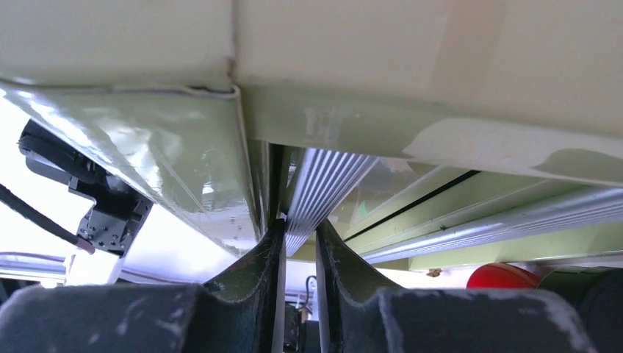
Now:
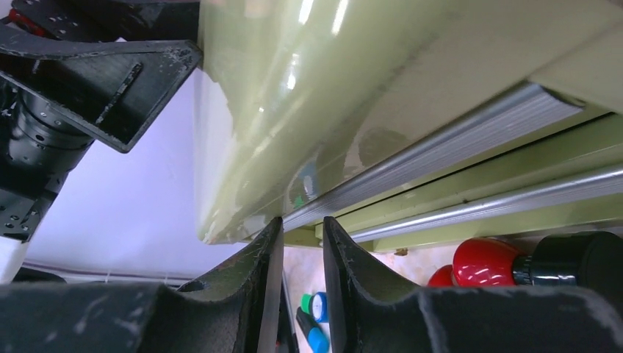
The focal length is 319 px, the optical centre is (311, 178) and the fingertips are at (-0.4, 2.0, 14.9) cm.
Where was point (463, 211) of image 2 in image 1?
[450, 237]
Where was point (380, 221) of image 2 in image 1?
[385, 243]
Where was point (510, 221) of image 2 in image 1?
[522, 248]
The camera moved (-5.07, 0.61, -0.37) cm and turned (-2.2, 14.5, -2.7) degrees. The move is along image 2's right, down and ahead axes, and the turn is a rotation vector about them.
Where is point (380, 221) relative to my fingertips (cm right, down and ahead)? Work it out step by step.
Same point in image 1: (385, 243)
Lens distortion: small
With the camera's turn undone = (385, 243) rotated by (2.2, -14.5, 2.7) degrees = (300, 230)
Shift in x = 300 - 380 = -80 px
Pixels from centre = 300 - 311 = -11 px
Depth = (focal length * move right - pixels from centre * move ahead) / shift = (319 * (-5.07) - (-11) * (-0.37)) / (-80) = (-1617.33 - 4.07) / (-80) = -1621.4 / (-80) = 20.3 cm
Right of the camera = (x - centre x) * depth / focal length = (380 - 311) * 20.3 / 319 = 4.4 cm
Down from the camera = (y - centre y) * depth / focal length = (221 - 178) * 20.3 / 319 = 2.7 cm
From the fingertips = (right, down, depth) - fingertips = (4.4, 2.7, 20.3) - (-0.4, 2.0, 14.9) = (4.8, 0.7, 5.4) cm
Between the fingers? no
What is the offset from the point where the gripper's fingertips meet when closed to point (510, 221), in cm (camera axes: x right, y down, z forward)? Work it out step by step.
Same point in image 1: (522, 248)
Lens distortion: small
With the camera's turn undone = (522, 248) rotated by (2.2, -14.5, 2.7) degrees = (417, 235)
Shift in x = 417 - 510 = -93 px
Pixels from centre = 417 - 311 = 106 px
Depth = (focal length * move right - pixels from centre * move ahead) / shift = (319 * (-5.07) - 106 * (-0.37)) / (-93) = (-1617.33 - (-39.22)) / (-93) = -1578.11 / (-93) = 17.0 cm
Right of the camera ≈ 10.8 cm
Down from the camera ≈ 2.3 cm
From the fingertips = (right, down, depth) - fingertips = (10.8, 2.3, 17.0) - (-0.4, 2.0, 14.9) = (11.2, 0.3, 2.1) cm
Between the fingers? no
